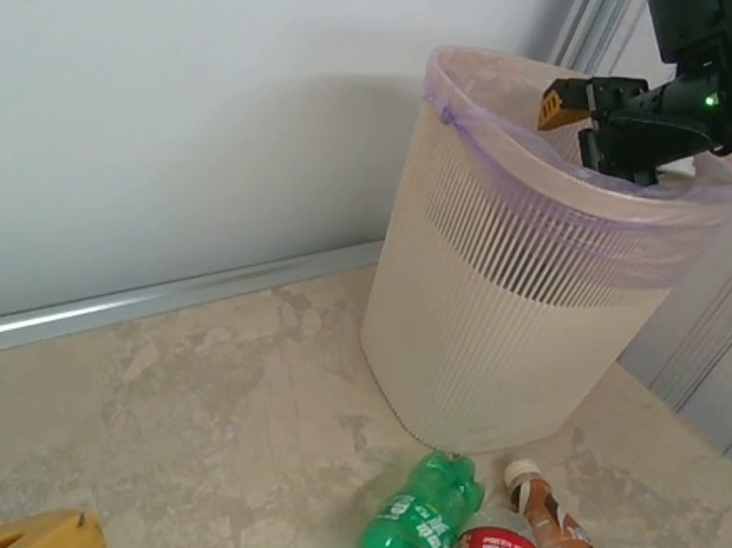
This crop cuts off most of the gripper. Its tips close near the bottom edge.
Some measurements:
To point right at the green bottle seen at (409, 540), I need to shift 9 mm to the left and 286 mm down.
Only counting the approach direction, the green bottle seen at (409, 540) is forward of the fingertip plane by 268 mm.
